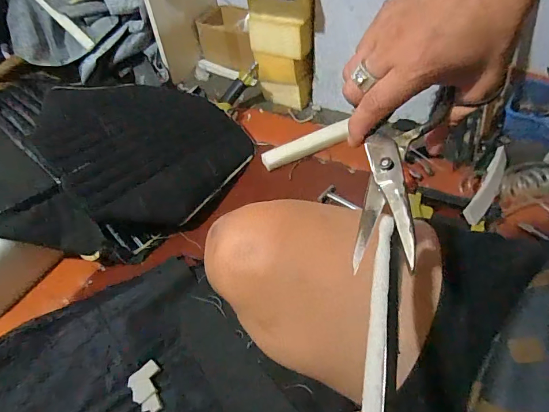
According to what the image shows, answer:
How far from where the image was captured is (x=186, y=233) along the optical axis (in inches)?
32.61

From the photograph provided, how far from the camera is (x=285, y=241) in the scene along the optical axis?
1.059 ft

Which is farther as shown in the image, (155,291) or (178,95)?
(178,95)

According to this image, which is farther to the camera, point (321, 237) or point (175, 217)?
point (175, 217)

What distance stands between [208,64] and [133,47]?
0.22 metres

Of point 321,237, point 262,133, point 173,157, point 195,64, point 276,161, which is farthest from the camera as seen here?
point 195,64

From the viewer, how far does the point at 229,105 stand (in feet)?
3.49

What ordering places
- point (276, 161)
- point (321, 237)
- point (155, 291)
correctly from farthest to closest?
1. point (276, 161)
2. point (155, 291)
3. point (321, 237)

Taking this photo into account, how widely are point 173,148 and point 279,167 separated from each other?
0.827 feet

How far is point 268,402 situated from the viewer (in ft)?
2.01

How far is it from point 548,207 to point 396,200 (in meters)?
0.69

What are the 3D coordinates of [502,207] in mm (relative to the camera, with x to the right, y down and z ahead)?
(475, 4, 817)

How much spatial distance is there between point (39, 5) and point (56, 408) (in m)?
1.11

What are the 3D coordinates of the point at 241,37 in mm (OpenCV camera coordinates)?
(-97, -489, 1144)

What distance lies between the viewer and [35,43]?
3.748ft

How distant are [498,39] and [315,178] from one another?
66.9 cm

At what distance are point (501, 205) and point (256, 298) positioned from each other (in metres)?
0.70

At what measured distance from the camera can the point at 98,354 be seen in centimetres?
65.0

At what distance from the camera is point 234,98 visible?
107.0cm

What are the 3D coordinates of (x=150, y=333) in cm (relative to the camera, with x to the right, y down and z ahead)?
(-21.9, 22.5, 66.9)

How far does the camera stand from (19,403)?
610 mm

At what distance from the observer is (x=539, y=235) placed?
30.42 inches

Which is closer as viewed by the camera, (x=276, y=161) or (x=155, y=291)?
(x=155, y=291)
